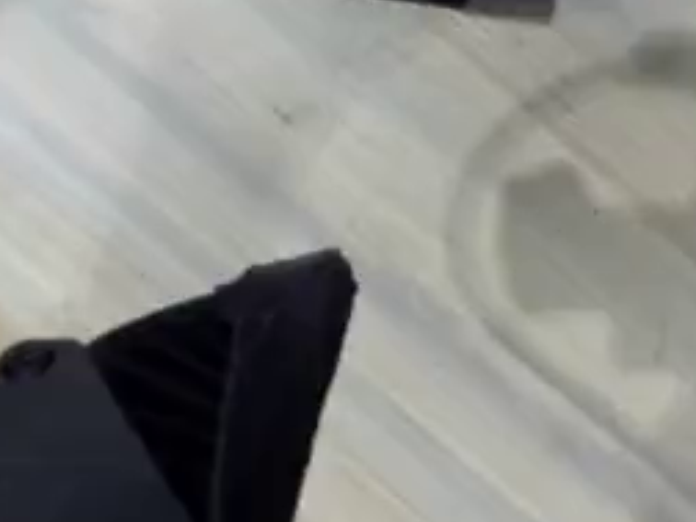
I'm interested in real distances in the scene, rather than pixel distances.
distance from the point at column 225, row 147 to the point at column 484, row 421: 175 millimetres
the point at column 332, row 200 ↔ the point at column 592, row 429 distance: 162 millimetres
the point at column 412, row 426 camera distance: 491 millimetres
the point at column 332, row 200 distance from viewpoint: 476 millimetres
the point at column 592, row 429 z-depth: 469 millimetres
the point at column 484, row 421 distance to camera: 482 millimetres
